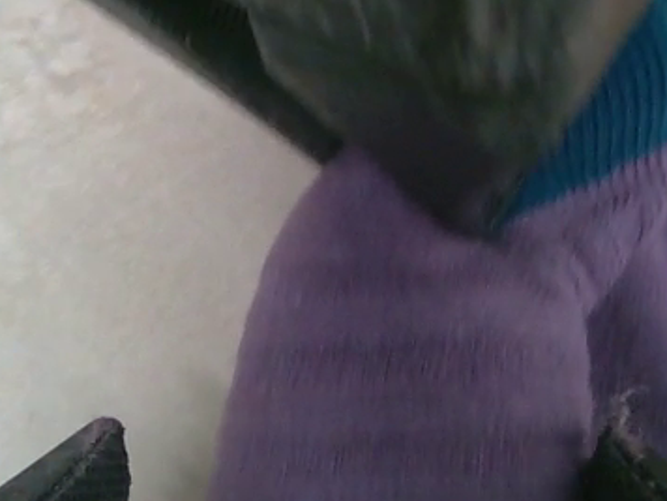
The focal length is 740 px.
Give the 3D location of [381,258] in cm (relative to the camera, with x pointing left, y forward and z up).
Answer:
(-0.6, 8.9, -0.1)

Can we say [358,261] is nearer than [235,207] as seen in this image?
Yes

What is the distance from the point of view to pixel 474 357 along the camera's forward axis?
8.5cm

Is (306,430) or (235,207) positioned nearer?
(306,430)

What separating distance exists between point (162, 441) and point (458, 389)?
0.062 meters

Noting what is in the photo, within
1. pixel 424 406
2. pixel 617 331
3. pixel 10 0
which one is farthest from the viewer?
pixel 10 0

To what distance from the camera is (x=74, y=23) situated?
0.145 meters

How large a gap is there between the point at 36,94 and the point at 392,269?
0.087m

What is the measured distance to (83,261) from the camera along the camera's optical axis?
0.433ft

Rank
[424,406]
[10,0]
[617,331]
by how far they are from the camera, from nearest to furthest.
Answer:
[424,406] < [617,331] < [10,0]

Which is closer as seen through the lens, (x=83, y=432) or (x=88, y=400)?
(x=83, y=432)

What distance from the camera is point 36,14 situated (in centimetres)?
14.4

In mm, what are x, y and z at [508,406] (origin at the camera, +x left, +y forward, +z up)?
(-20, 84, -17)

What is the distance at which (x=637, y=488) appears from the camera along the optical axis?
0.261 feet

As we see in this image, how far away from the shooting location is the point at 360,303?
8.8 centimetres

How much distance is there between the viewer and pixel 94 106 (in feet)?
0.463

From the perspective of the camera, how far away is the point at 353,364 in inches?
3.40

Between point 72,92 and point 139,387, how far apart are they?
5.8 cm

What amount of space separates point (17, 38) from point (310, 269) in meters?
0.089

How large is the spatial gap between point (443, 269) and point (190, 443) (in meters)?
0.061

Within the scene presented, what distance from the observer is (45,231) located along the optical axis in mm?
132

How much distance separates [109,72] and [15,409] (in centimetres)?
6.5

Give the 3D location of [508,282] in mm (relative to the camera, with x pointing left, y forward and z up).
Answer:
(-21, 90, -4)
